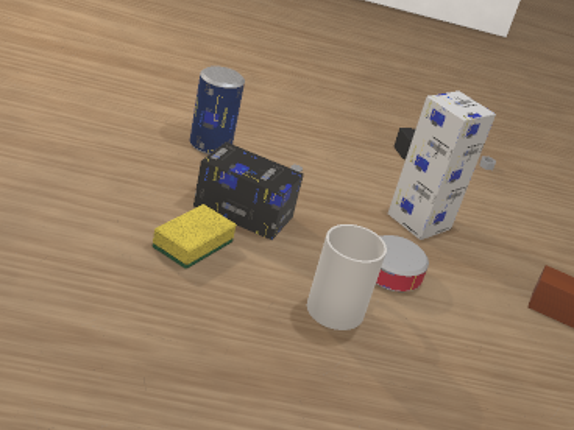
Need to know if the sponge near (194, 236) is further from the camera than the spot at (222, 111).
no
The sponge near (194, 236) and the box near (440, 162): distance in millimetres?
Measured point to point, the sponge near (194, 236) and the box near (440, 162) are 351 millimetres apart.
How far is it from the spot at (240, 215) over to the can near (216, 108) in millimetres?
Going straight from the spot at (240, 215) to the can near (216, 108) covers 193 millimetres.
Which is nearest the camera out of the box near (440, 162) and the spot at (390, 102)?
In this photo, of the box near (440, 162) and the spot at (390, 102), the one closer to the camera is the box near (440, 162).
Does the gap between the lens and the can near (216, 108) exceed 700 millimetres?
yes
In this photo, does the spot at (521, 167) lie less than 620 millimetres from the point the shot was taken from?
no
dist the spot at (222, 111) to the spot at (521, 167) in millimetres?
The straight-line distance between the spot at (222, 111) and the spot at (521, 167) is 586 millimetres.
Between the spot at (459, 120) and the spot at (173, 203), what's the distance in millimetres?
Taking depth into account, the spot at (459, 120) and the spot at (173, 203) are 402 millimetres apart.
